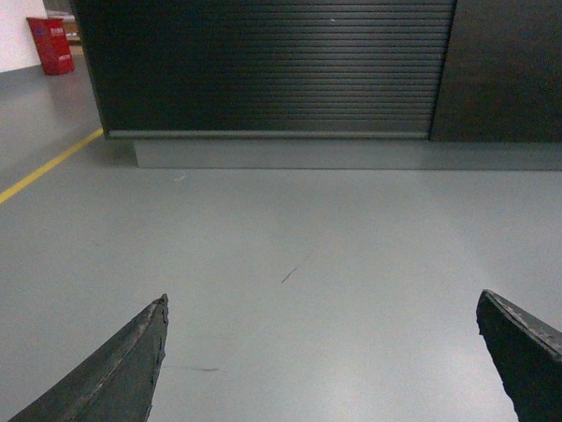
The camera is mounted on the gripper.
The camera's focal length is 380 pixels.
Could you tell me how far apart the surface at (123, 416) and the surface at (446, 54) really are?
(a) 1.58 metres
(b) 1.05 metres
=> a
What's the camera's distance to the surface at (123, 416)?
(a) 0.08 metres
(b) 0.19 metres
(c) 0.12 metres
(d) 0.05 metres
=> a
need distance the surface at (262, 70) to the surface at (283, 270)
(a) 4.39 metres
(b) 1.46 metres
(c) 2.53 metres
(d) 0.85 metres
=> d
For my depth test, please say which of the surface at (410, 23) and the surface at (283, 270) is the farther object.
(a) the surface at (283, 270)
(b) the surface at (410, 23)
=> b
Work out how far the surface at (262, 70) is from the camera's viewpoint.
(a) 3.14 metres
(b) 1.49 metres
(c) 14.03 metres
(d) 6.64 metres
=> b
Quick one: depth of the surface at (396, 23)?
(a) 1.36 metres
(b) 2.37 metres
=> a
